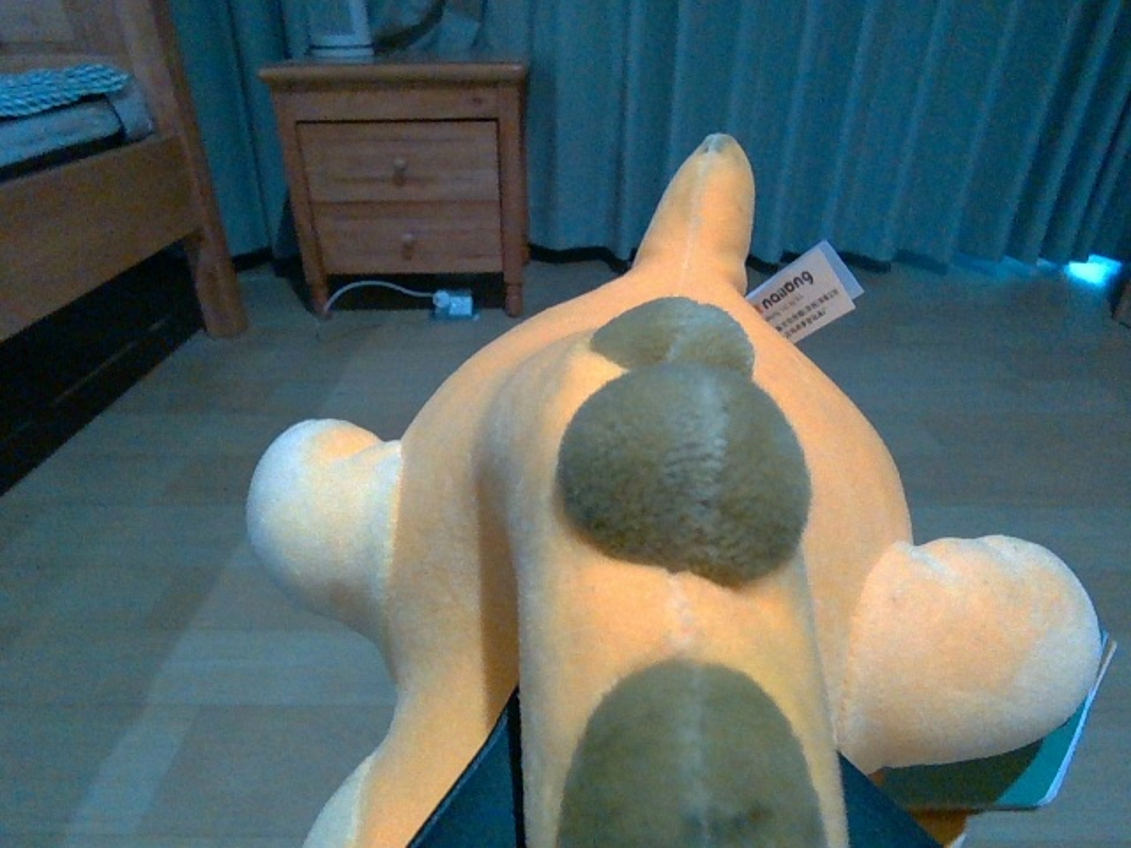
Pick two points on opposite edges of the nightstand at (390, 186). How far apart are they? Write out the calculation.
Actual size ≈ 45.3 cm
Endpoints: (288, 186), (525, 186)
Size in the image = 525 − 288 = 237 px
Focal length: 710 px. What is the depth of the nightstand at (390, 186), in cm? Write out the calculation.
Depth = focal length × actual size / size in the image = 710 × 45.3 / 237 = 135.7 cm
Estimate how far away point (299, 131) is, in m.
1.288
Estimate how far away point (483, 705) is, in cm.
11.9
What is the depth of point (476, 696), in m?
0.119
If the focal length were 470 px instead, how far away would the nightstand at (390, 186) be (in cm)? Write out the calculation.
Depth = focal length × actual size / size in the image = 470 × 45.3 / 237 = 89.8 cm
